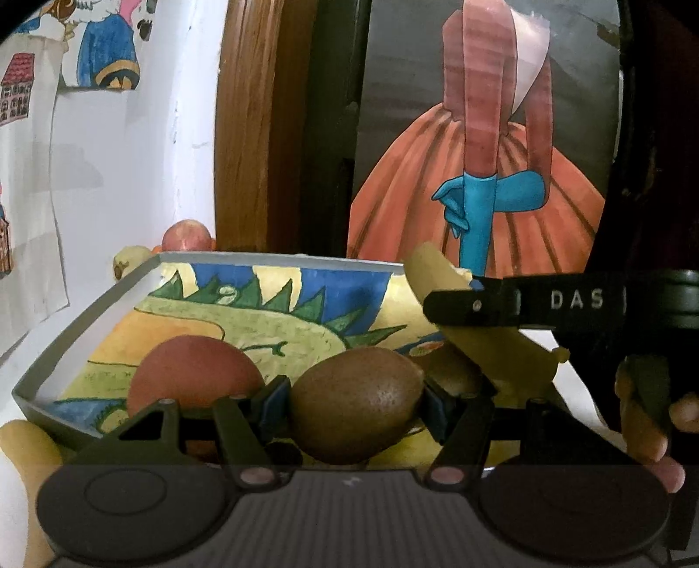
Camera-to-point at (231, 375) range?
14.2 cm

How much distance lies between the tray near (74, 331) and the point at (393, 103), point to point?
59.8 cm

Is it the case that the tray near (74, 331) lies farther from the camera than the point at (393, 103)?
no

